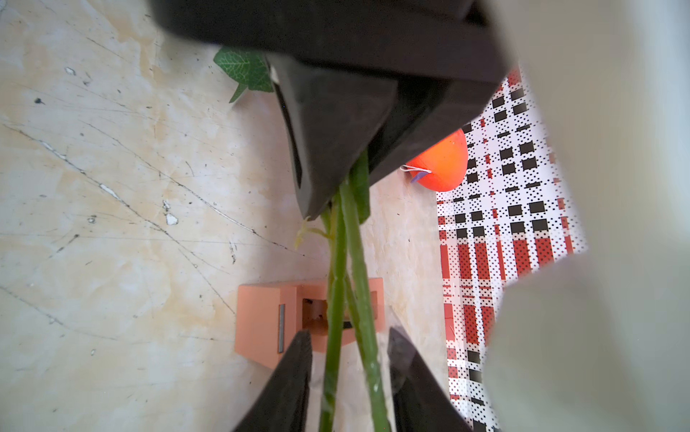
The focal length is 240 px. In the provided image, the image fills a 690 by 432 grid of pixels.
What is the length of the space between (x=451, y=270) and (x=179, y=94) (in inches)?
20.75

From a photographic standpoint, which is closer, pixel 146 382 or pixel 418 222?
pixel 146 382

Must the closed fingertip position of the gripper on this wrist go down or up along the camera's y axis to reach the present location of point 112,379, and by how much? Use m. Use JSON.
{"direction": "down", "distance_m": 0.034}

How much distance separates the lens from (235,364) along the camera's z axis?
0.582 feet

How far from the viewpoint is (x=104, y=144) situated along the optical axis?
5.57 inches

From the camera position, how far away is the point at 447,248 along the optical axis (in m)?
0.534

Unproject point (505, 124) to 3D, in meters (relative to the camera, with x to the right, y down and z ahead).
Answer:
(0.325, -0.169, 0.498)

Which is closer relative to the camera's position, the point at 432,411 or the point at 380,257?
the point at 432,411

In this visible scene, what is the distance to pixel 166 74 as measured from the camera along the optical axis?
0.171m

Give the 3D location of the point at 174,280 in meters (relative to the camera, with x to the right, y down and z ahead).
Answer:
(-0.113, 0.041, 0.157)

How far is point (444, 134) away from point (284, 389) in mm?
86

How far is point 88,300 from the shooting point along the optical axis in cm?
12.8

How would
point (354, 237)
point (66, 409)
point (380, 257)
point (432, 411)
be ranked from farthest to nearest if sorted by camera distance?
point (380, 257)
point (66, 409)
point (354, 237)
point (432, 411)

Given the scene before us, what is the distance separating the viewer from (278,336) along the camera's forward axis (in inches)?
5.83

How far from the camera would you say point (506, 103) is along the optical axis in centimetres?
50.2

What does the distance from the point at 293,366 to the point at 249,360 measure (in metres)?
0.133

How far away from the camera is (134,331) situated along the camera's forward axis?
14.0cm

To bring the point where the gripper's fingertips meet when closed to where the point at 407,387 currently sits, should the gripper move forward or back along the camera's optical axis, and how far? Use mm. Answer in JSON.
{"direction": "back", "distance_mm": 23}

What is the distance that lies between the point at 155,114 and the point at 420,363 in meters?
0.205

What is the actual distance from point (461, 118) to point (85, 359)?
7.92 inches

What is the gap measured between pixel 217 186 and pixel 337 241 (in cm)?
14.1

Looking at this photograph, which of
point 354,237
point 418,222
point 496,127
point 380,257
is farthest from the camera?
point 496,127

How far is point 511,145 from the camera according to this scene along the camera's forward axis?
0.483m

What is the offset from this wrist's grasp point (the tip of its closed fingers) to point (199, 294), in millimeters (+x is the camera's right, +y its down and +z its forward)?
(-103, 2, 72)

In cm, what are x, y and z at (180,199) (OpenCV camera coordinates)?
(-11.5, -0.8, 16.6)

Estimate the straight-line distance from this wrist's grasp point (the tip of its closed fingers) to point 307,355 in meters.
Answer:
0.016

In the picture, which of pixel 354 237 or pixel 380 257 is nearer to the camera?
pixel 354 237
